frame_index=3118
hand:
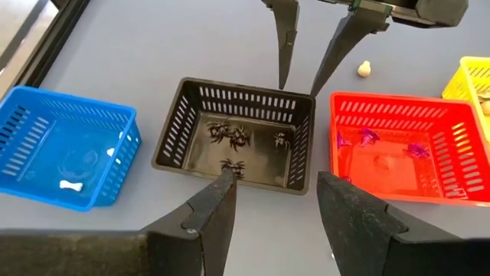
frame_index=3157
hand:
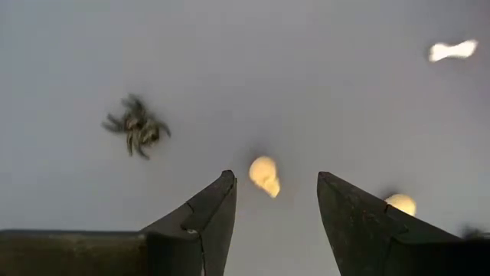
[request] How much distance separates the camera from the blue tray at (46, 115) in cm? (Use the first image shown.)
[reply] I'd say 31.3 cm.
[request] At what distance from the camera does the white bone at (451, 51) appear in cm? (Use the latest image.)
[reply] Around 15.4 cm.
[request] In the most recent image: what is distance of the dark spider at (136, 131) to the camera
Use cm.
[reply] The camera is 13.6 cm from the dark spider at (136, 131).
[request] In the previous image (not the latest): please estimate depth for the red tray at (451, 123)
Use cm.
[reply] It's 27.9 cm away.
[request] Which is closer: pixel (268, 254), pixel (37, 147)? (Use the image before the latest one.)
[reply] Pixel (268, 254), I think.
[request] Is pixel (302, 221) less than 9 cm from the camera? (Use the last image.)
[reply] No
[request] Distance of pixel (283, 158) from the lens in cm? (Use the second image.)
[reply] Roughly 15.6 cm.
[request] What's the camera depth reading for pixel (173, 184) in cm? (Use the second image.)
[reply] The depth is 14.9 cm.
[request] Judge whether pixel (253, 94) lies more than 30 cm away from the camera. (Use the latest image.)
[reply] No
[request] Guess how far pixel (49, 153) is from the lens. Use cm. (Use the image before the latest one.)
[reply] Around 30.4 cm.
